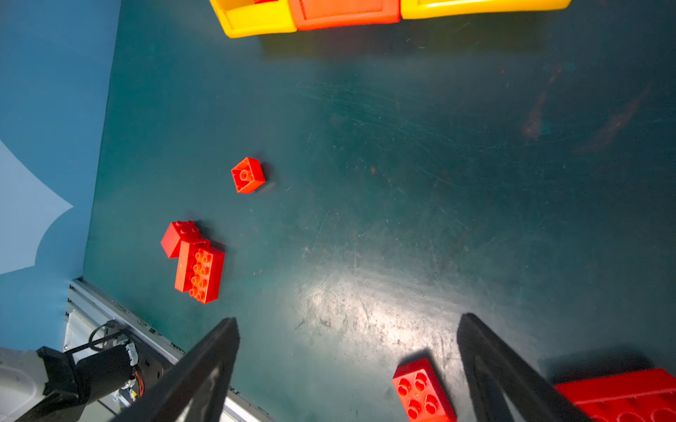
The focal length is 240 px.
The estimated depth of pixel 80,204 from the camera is 0.528 m.
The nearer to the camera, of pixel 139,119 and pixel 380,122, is pixel 380,122.
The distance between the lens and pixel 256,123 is 0.322 m.
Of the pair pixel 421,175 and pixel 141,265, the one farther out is pixel 141,265.
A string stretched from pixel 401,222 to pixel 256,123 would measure 0.228 m.
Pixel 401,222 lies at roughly 0.228 m from the camera.
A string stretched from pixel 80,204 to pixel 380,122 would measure 0.685 m.
